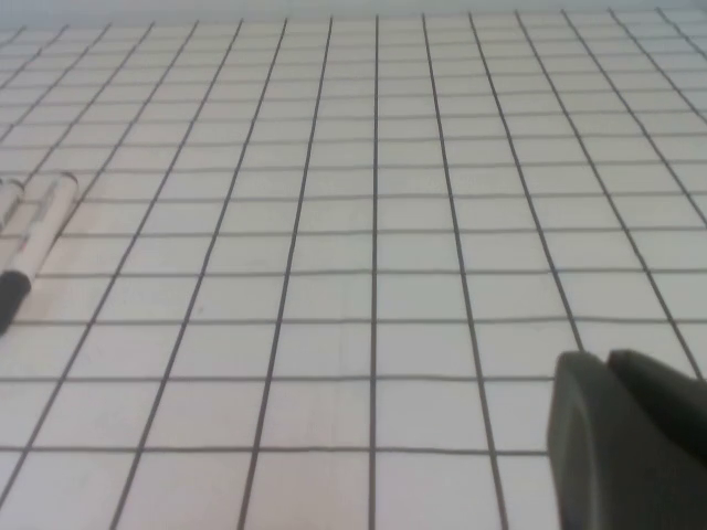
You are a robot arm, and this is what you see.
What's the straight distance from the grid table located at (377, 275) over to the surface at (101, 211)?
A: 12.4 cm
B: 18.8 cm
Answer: B
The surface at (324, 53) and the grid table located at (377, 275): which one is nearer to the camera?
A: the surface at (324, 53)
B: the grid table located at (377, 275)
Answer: B
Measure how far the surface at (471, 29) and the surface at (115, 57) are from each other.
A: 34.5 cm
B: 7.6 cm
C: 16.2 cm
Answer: A
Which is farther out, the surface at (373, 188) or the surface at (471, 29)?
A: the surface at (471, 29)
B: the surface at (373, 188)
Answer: A
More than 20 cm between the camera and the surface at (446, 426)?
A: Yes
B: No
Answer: A
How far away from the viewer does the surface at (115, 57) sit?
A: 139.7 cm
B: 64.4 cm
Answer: B
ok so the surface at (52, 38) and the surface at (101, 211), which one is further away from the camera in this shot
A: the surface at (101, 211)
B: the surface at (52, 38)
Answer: B
